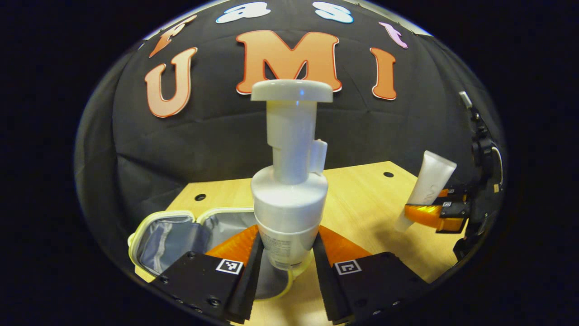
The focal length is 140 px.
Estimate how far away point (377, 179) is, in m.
0.561
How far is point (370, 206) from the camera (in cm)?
41.7
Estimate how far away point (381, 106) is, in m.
0.486
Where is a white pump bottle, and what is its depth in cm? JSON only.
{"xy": [288, 184], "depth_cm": 8.1}
